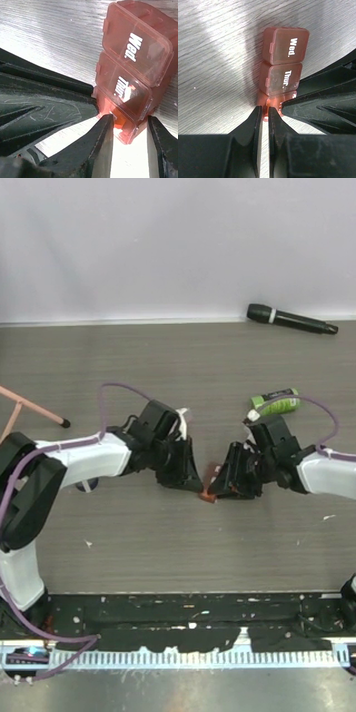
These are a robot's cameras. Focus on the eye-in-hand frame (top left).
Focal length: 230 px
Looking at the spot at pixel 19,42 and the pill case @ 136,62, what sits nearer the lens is the pill case @ 136,62.
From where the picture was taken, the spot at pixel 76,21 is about 171 mm away.
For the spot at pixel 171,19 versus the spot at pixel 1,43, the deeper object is the spot at pixel 1,43.
